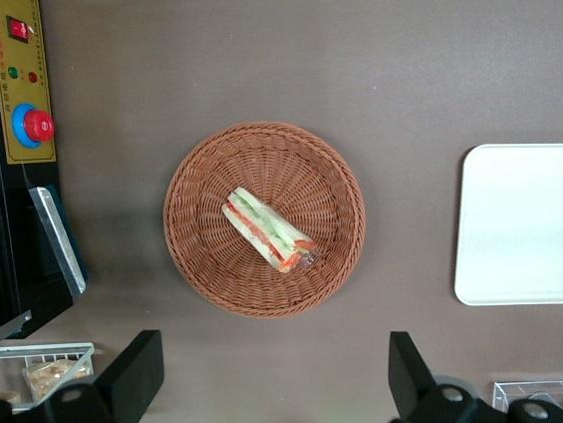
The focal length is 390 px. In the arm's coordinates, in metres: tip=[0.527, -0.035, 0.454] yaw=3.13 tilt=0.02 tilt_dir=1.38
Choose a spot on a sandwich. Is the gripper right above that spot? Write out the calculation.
Sandwich: at (268, 229)
Where the gripper would land: (298, 195)
Error right in the picture ≈ -0.040 m
Error up in the picture ≈ -0.035 m
Picture right, in the arm's axes = (cos(yaw), sin(yaw)) = (cos(3.13), sin(3.13)) = (-1.000, 0.012)
Picture up, in the arm's axes = (-sin(yaw), cos(yaw)) = (-0.012, -1.000)
Move = error right * picture right + error up * picture up = -0.040 * (-1.000, 0.012) + (-0.035) * (-0.012, -1.000) = (0.040, 0.035) m
Goal = tip + move = (0.527, -0.035) + (0.040, 0.035) = (0.567, 0.000) m
Length of the move = sqrt(0.040^2 + 0.035^2) = 0.053 m
Lined up (within 0.02 m)? 0.053 >= 0.02, so no
